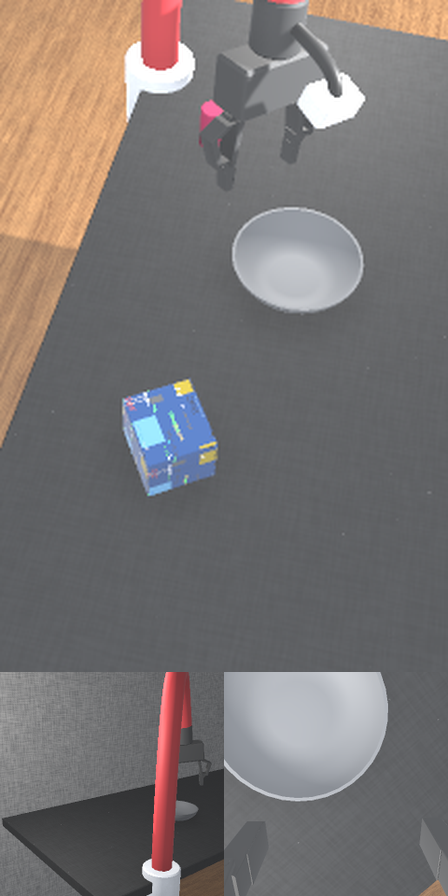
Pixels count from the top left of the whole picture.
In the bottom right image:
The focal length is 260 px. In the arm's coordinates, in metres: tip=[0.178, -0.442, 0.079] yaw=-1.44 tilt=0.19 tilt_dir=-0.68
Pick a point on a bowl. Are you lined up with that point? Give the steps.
Bowl: pixel (294, 706)
Going straight down, the gripper lands at: (326, 780)
Error right in the image ≈ -0.025 m
Error up in the image ≈ 0.067 m
Image right, in the arm's axes = (cos(yaw), sin(yaw)) = (cos(-1.44), sin(-1.44)) = (0.130, -0.991)
Image up, in the arm's axes = (-sin(yaw), cos(yaw)) = (0.991, 0.130)
Move = error right · image right + error up · image up = -0.025 · (0.130, -0.991) + 0.067 · (0.991, 0.130) = (0.063, 0.033) m
Target = tip + move = (0.178, -0.442) + (0.063, 0.033) = (0.241, -0.409) m
Length of the move = √(0.063² + 0.033²) = 0.071 m
Lined up (within 0.02 m)? 0.071 ≥ 0.02, so no
